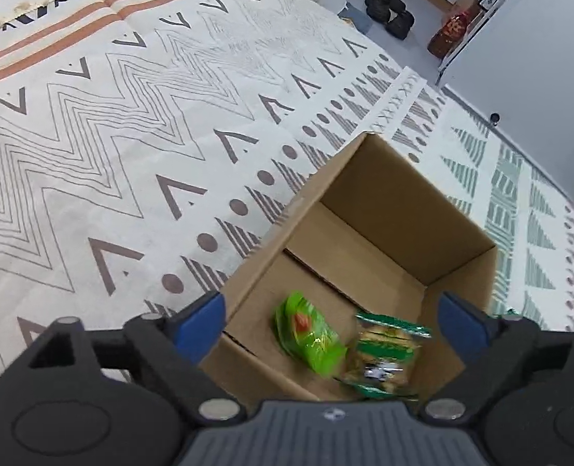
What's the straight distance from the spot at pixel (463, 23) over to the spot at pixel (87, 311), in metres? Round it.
They're about 1.89 m apart.
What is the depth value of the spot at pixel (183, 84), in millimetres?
Depth: 371 mm.
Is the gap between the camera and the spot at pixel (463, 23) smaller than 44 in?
no
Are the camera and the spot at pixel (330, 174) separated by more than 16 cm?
yes
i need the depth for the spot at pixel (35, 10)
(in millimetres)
Somewhere near 339 mm.
